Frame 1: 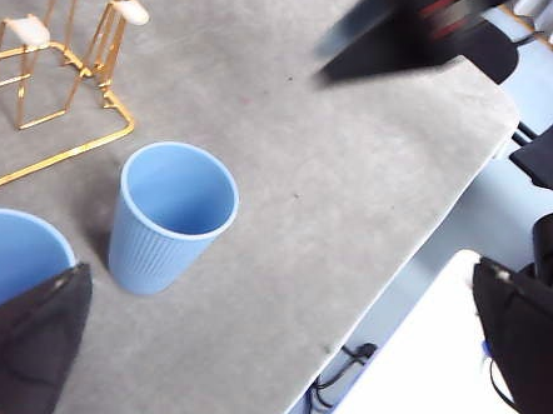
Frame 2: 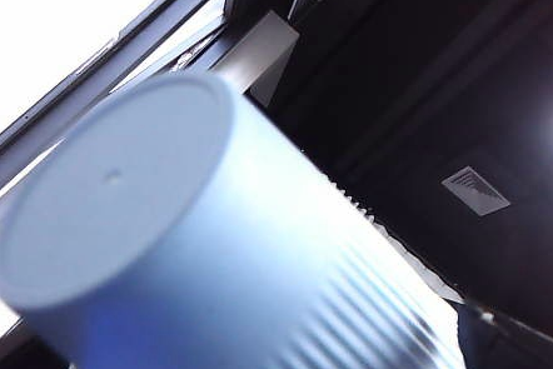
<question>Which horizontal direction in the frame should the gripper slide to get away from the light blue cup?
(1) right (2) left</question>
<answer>1</answer>
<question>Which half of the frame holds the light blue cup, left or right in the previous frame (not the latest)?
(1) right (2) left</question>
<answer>2</answer>
